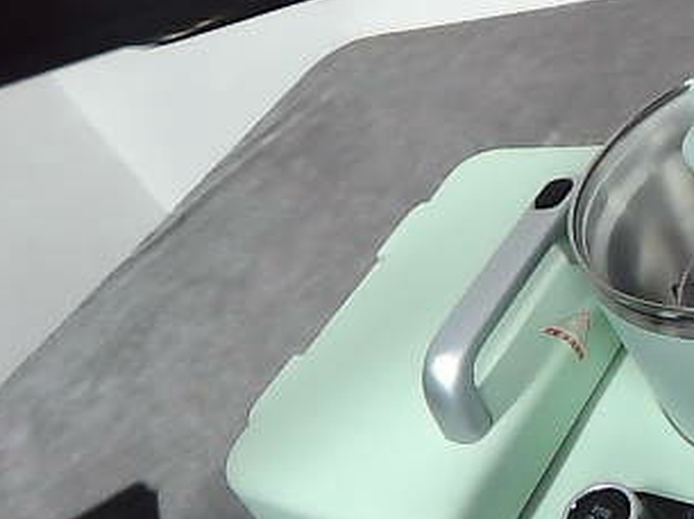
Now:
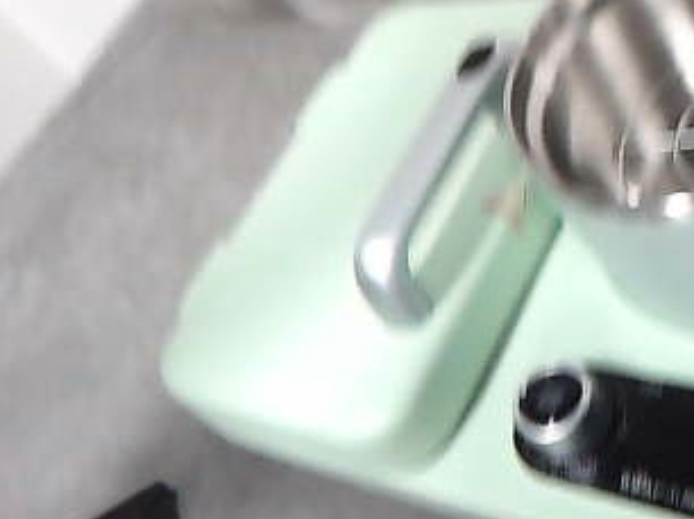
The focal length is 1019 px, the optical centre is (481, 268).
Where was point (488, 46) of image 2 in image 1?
[566, 187]
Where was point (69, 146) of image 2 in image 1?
[160, 267]
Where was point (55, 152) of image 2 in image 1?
[146, 272]
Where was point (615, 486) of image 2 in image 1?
out of view
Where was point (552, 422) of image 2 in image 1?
out of view
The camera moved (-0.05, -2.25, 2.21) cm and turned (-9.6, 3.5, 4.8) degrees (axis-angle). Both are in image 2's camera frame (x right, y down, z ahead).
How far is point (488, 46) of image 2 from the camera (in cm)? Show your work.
Same point in image 1: (566, 187)
Lens distortion: small
Corrected for the turn = (566, 187) rotated by (9.6, -3.5, -4.8) degrees = (490, 7)
Shift in y = 7 - 46 = -39 px
Pixels from centre = 7 - 268 = -261 px
Depth = (focal length * move down - pixels from centre * move ahead) / shift = (1019 * (-2.25) - (-261) * 2.21) / (-39) = (-2292.75 - (-576.81)) / (-39) = -1715.94 / (-39) = 44.0 cm
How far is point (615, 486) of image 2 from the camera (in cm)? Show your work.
Same point in image 1: out of view, so can't triangulate
Estimated depth: about 36.7 cm
